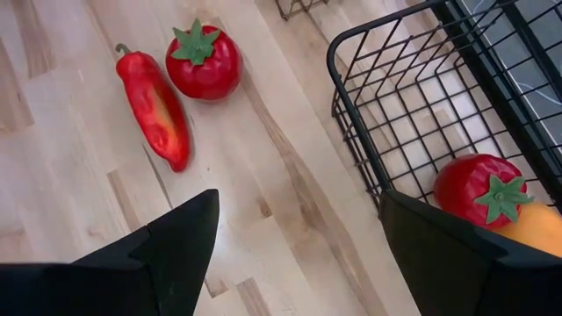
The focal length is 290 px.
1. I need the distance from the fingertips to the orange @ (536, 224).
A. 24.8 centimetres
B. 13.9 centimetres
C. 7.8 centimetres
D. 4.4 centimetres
A.
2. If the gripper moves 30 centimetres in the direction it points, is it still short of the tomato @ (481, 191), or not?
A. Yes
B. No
B.
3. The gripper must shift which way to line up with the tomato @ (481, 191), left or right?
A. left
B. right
B.
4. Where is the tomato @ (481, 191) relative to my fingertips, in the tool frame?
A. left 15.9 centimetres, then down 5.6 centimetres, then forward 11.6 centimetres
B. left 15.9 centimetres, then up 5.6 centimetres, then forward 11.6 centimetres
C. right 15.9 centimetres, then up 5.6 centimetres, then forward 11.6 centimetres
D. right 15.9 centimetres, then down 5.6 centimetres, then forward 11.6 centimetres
D.
